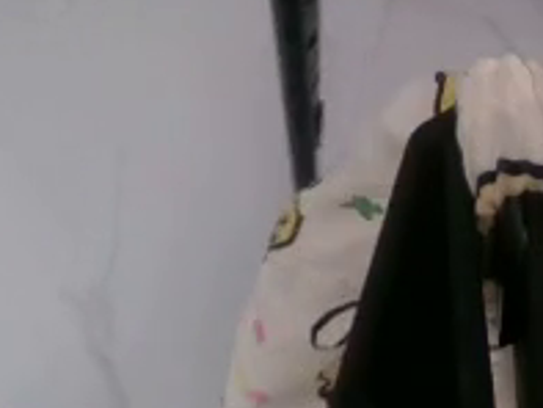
- Please report the distance between the lens and the surface at (227, 125).
(a) 9.3 feet
(b) 4.6 feet
- (b) 4.6 feet
- Compared with the surface at (86, 34), is the surface at (125, 401) farther from the camera?
(a) No
(b) Yes
- (a) No
- Let me know the depth of the surface at (227, 312).
(a) 4.1 feet
(b) 6.9 feet
- (a) 4.1 feet
- Let me check the distance from the surface at (125, 401) to the surface at (428, 56).
(a) 2.3 feet
(b) 5.0 feet
(c) 10.9 feet
- (a) 2.3 feet
- What is the distance between the camera and the surface at (117, 70)?
(a) 3.0 feet
(b) 4.8 feet
- (b) 4.8 feet
